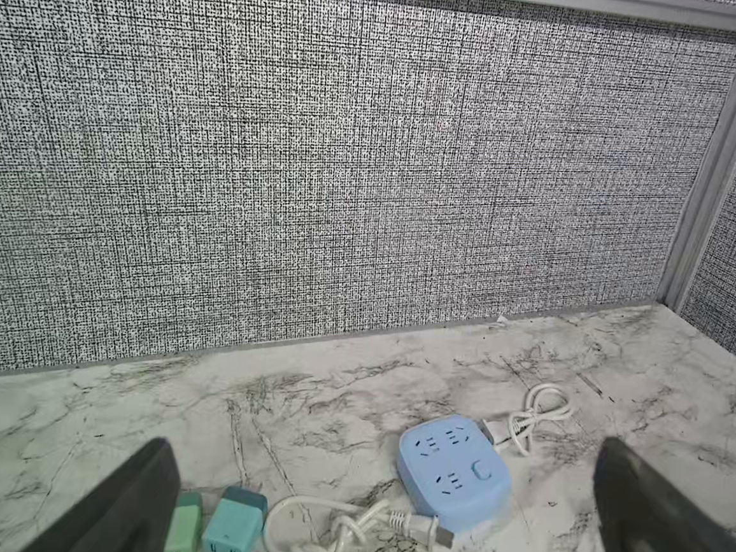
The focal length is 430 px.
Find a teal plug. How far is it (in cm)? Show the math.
Location: (229, 538)
Endpoints: (209, 522), (256, 538)
Apparent span = sqrt((256 - 209)**2 + (538 - 522)**2) = 50 px
Actual span ~ 4.2 cm
Depth = focal length * actual span / apparent span = 430 * 4.2 / 50 = 36.1 cm
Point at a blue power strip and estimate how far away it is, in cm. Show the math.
Location: (449, 465)
Endpoints: (408, 493), (495, 452)
Apparent span = sqrt((495 - 408)**2 + (493 - 452)**2) = 96 px
Actual span ~ 9.9 cm
Depth = focal length * actual span / apparent span = 430 * 9.9 / 96 = 44.3 cm
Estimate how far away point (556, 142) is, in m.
0.65
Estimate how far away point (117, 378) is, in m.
0.51
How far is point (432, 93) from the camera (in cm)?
57.0
